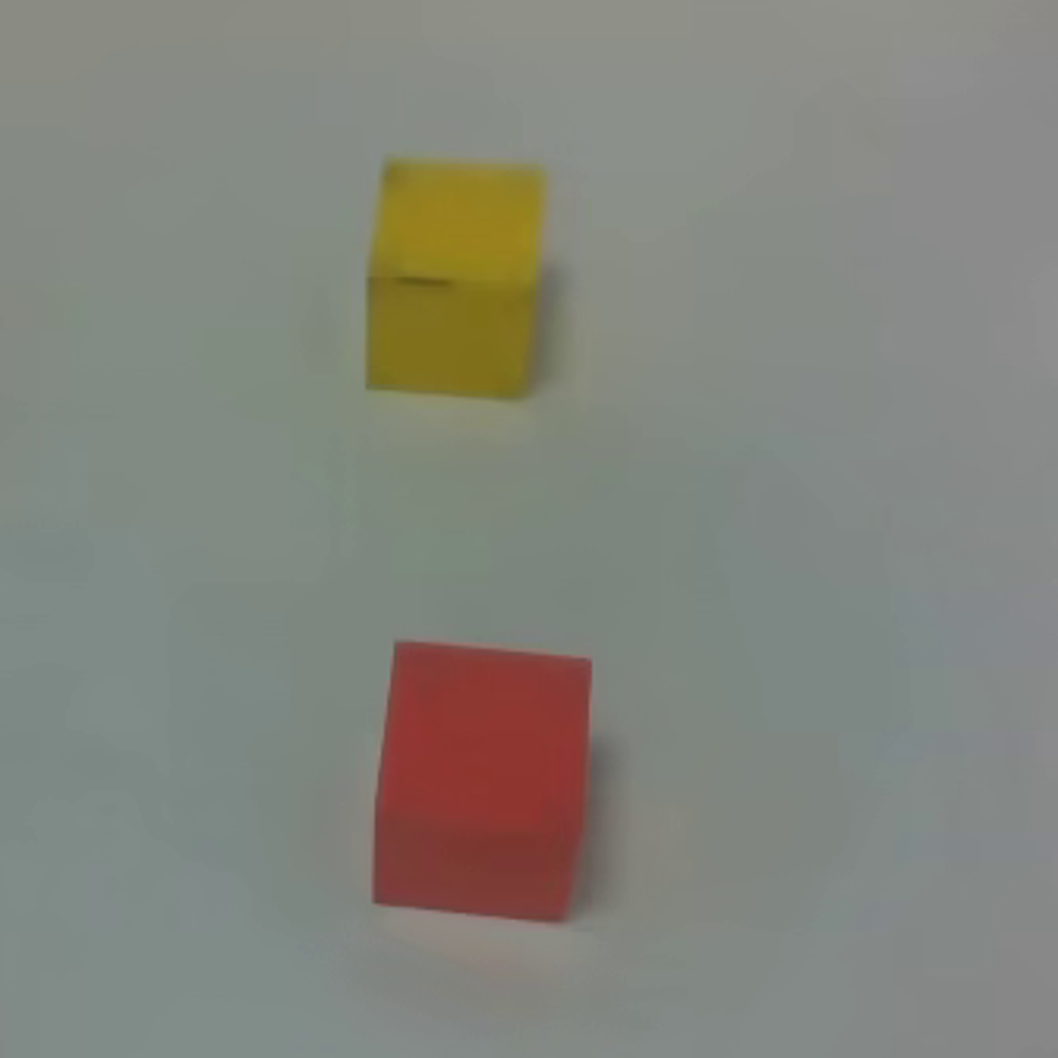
Find which of the red block seen at [480, 779] and the yellow block seen at [455, 278] lies farther from the camera. The yellow block.
Do you know how wide the red block seen at [480, 779] is? Approximately 4 cm.
